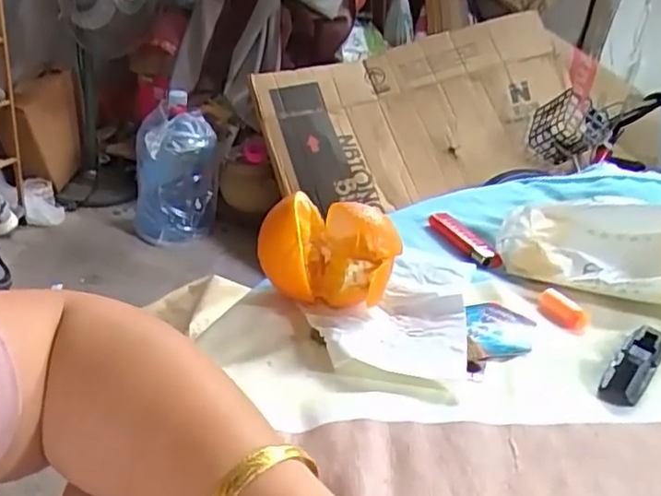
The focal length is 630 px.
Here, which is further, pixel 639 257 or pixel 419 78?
pixel 419 78

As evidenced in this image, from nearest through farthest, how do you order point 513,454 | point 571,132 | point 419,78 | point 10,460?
point 10,460, point 513,454, point 571,132, point 419,78

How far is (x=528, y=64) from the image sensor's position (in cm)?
229.4

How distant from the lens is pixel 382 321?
0.41m

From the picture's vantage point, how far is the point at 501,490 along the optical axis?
0.970 ft

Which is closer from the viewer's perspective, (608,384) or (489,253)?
(608,384)

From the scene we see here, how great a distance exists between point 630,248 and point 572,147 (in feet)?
6.00

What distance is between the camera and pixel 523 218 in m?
0.50

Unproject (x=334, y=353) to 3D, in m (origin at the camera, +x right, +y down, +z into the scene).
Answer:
(0.002, 0.061, 0.361)

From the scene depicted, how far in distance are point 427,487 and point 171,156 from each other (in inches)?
78.02

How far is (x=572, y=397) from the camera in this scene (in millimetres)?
361

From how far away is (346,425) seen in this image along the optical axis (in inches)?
12.24

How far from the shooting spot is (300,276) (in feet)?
1.32

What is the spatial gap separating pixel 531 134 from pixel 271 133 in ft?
3.22

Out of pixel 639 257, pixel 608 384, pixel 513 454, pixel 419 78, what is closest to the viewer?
pixel 513 454

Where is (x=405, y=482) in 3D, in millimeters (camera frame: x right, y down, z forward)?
(34, 107, 288)

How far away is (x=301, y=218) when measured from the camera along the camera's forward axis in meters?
0.41

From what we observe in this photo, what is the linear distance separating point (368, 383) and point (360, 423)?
3.5 centimetres

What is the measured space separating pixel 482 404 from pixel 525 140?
2.05 m

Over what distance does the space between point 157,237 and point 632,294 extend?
2.05m

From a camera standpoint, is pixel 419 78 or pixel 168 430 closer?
pixel 168 430

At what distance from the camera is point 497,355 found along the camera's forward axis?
0.38 m

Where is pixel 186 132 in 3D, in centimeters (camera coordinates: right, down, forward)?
(-50.3, -40.5, 216.4)
